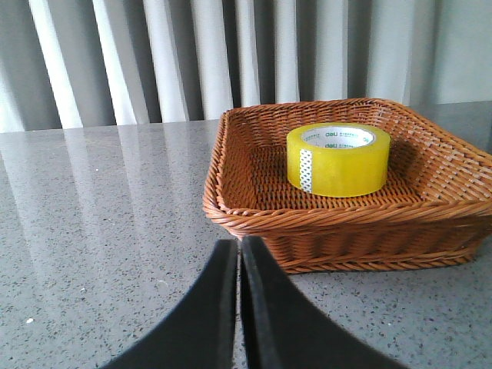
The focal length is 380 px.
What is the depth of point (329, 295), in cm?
28.9
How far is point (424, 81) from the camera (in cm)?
76.5
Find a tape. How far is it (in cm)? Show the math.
Pixel: (335, 159)
Endpoints: (287, 159), (387, 159)
Apparent span = 387 - 287 = 100 px
Physical span ≈ 10.7 cm
Distance from the camera = focal length * physical span / apparent span = 380 * 10.7 / 100 = 40.7 cm
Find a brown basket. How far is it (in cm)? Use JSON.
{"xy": [427, 219], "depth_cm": 26.4}
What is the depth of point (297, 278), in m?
0.309
